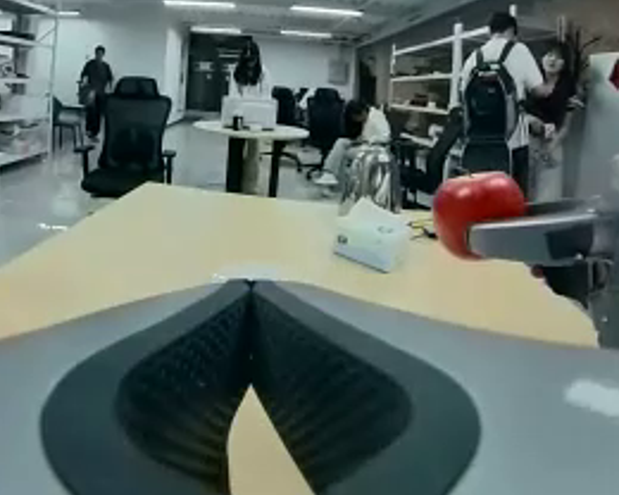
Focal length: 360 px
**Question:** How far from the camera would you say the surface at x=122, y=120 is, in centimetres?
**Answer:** 209.4 centimetres.

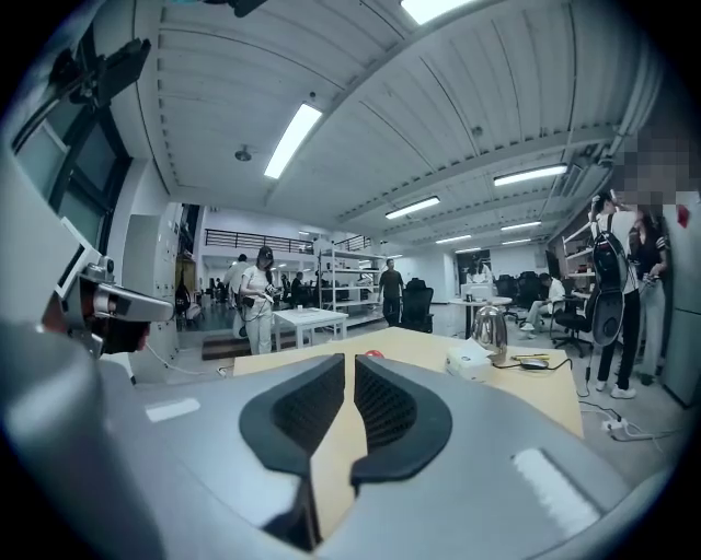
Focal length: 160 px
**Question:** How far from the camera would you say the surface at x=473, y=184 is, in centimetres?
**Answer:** 251.1 centimetres.

